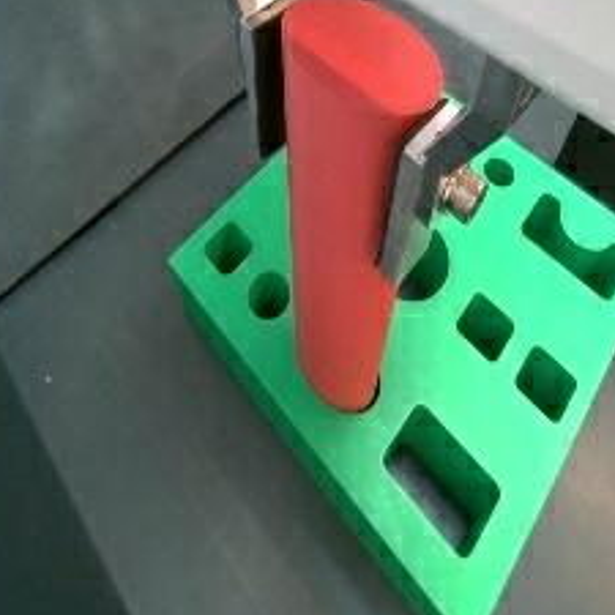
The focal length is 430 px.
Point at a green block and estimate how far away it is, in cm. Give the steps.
Location: (509, 329)
Edge pixels: (296, 453), (609, 210)
Apparent span = √((609 - 296)² + (453 - 210)²) = 396 px
Physical span ≈ 24.2 cm
Distance = focal length × physical span / apparent span = 430 × 24.2 / 396 = 26.3 cm
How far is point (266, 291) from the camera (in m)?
0.283
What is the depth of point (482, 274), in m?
0.268
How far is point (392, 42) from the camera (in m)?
0.127
